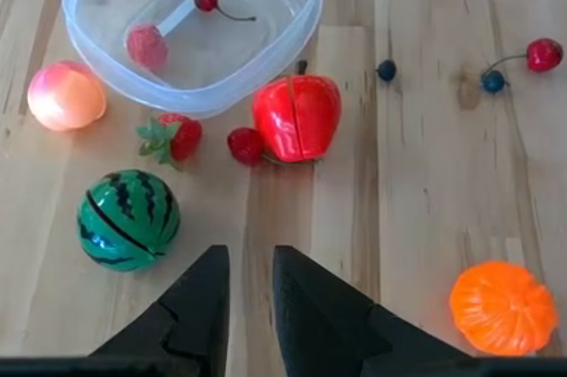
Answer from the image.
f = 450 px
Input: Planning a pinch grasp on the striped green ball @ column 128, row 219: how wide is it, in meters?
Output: 0.060 meters
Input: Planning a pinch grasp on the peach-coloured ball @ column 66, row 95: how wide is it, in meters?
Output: 0.053 meters
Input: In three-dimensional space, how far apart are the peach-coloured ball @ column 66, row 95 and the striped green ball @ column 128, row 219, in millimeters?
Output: 115 millimeters
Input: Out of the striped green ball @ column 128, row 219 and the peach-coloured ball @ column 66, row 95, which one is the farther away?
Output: the peach-coloured ball
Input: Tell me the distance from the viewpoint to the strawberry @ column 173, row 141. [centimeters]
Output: 30.5 centimeters
